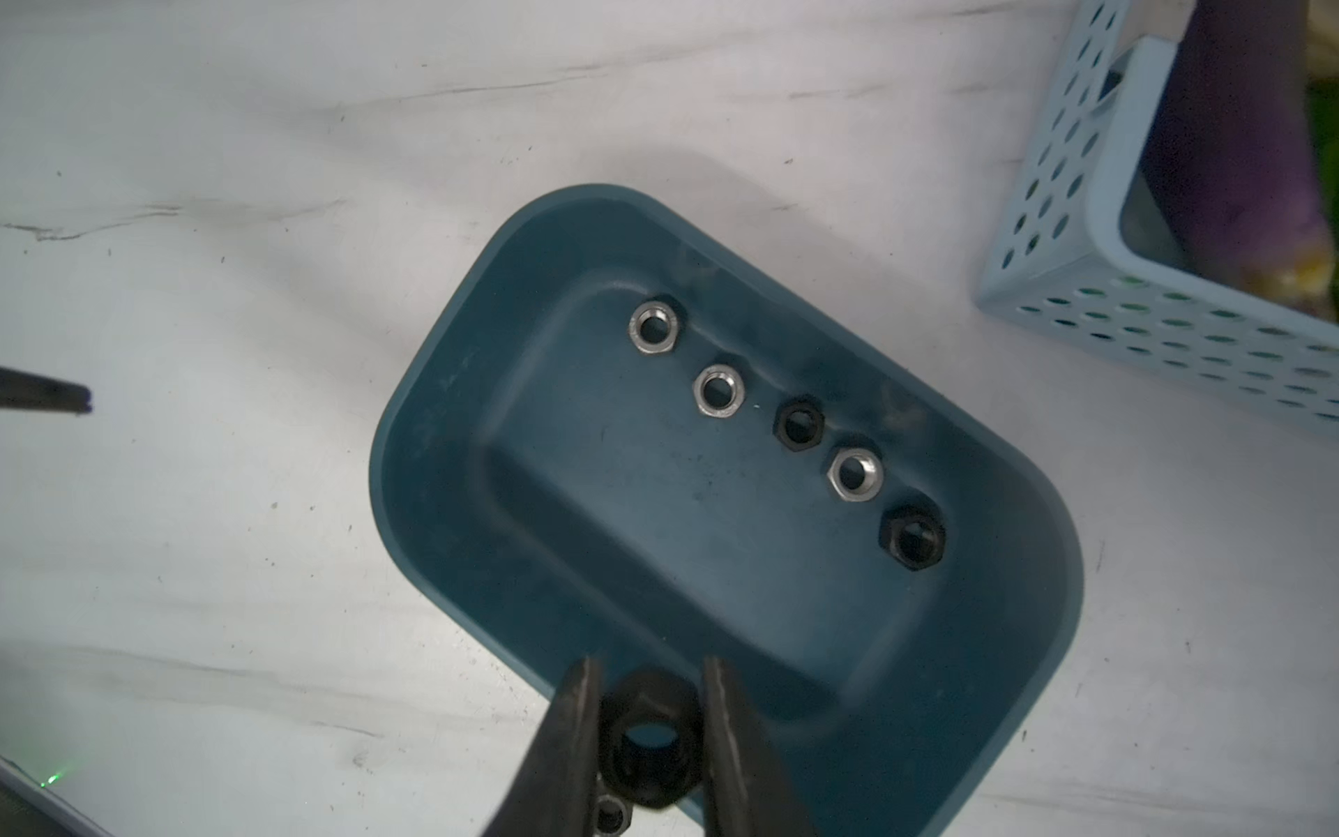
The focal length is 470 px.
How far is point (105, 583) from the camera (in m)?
0.260
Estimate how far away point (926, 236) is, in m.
0.228
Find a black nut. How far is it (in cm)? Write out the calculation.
Location: (913, 530)
Opposite edges: (896, 559), (930, 514)
Apparent size = √((930 − 896)² + (559 − 514)²) = 56 px
True size ≈ 2.4 cm
Depth = focal length × true size / apparent size = 470 × 2.4 / 56 = 20.1 cm
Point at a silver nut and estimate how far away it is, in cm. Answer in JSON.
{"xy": [858, 469], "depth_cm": 22.5}
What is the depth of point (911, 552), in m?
0.214
